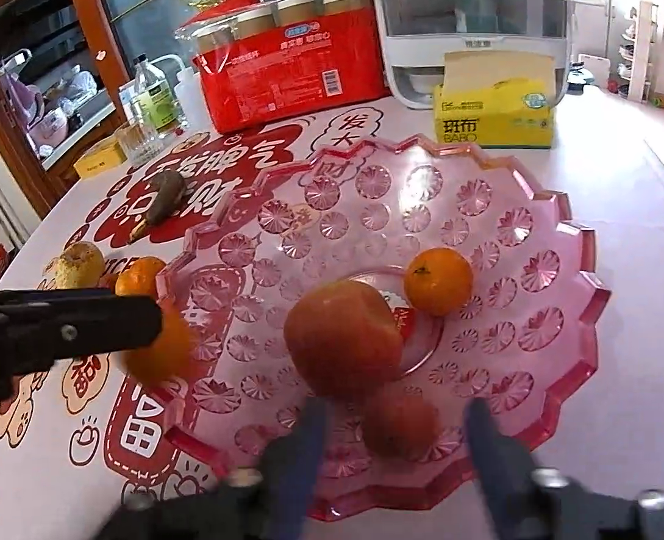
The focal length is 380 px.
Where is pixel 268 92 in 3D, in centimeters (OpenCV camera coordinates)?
(-10.8, -27.9, 53.6)

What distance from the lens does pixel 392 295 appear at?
0.264 m

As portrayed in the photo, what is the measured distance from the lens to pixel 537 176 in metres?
0.330

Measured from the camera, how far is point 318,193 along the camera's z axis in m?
0.306

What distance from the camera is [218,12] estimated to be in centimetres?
47.6

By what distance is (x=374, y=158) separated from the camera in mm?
299

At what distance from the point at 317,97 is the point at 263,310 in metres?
0.404

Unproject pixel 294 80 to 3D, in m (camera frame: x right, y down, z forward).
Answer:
(-0.067, -0.292, 0.522)

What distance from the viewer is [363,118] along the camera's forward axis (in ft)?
1.667

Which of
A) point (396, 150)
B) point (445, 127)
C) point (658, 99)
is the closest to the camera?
point (396, 150)

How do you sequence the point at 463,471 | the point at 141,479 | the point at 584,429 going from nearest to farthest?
1. the point at 463,471
2. the point at 584,429
3. the point at 141,479

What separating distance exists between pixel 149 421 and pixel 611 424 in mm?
322

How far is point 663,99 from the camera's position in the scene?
5.961 feet

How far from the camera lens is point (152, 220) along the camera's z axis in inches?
17.14

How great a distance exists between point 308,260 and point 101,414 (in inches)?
9.05

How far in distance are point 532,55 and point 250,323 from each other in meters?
0.413

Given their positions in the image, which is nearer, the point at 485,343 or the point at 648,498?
the point at 648,498

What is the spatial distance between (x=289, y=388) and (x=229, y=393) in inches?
1.54

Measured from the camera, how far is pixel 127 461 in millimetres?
228

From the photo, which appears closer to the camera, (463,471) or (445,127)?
(463,471)

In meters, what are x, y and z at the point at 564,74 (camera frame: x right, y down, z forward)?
(0.276, -0.259, 0.355)

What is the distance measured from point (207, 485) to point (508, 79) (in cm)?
47.4
